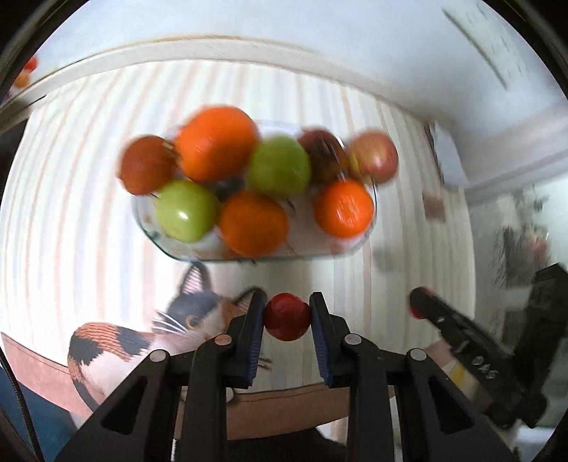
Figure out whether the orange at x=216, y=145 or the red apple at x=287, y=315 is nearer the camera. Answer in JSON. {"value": "red apple"}
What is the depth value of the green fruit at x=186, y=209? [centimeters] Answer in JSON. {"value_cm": 16.8}
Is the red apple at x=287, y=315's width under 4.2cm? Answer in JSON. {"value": true}
